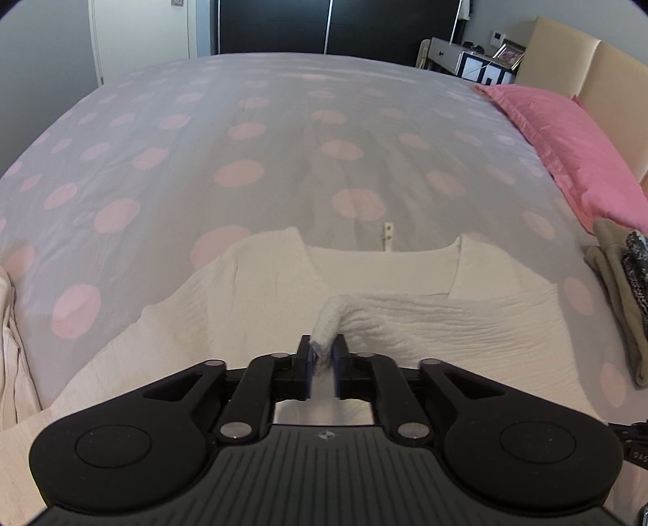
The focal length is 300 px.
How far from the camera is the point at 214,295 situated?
0.280 meters

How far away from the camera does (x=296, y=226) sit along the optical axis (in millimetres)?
355

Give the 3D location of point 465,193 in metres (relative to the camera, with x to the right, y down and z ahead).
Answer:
(0.232, -0.130, 0.458)

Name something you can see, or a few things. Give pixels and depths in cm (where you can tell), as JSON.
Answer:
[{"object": "pink pillow", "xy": [575, 138]}, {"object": "bed cover", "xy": [243, 134], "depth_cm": 49.7}]

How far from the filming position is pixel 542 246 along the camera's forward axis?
40.3 centimetres

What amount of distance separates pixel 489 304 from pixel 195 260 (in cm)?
33.0

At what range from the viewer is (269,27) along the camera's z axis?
5.146ft

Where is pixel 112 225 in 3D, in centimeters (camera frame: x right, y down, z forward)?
(-28.0, -6.1, 32.6)

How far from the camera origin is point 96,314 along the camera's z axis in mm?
247

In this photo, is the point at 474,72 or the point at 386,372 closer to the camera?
the point at 386,372

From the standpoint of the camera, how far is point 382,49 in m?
1.744

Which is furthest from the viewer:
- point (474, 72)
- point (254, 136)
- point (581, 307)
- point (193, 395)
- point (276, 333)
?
point (474, 72)

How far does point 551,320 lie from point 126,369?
47.4 cm

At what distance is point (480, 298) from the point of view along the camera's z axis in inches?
12.39

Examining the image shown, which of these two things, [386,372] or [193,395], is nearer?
[193,395]

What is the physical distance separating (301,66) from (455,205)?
30.68 inches

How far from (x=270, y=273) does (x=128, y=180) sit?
30.3cm

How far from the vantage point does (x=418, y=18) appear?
1.545 meters
